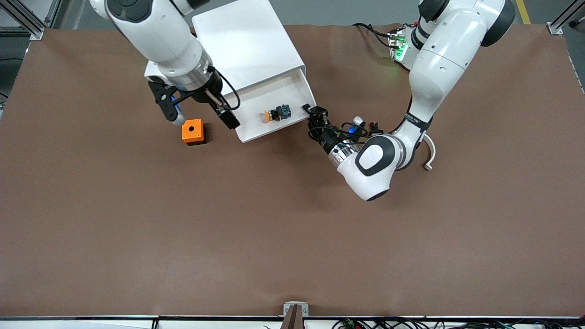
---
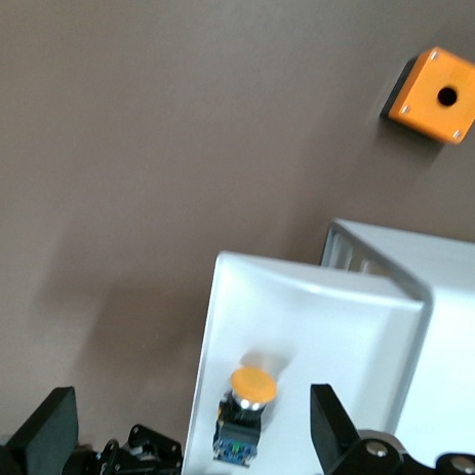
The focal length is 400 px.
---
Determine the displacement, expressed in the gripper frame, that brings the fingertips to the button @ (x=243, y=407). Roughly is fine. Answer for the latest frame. right: 30mm, down: 79mm, forward: 132mm
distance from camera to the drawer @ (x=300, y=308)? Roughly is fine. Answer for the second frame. 296mm
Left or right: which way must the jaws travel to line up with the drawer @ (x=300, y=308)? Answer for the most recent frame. right
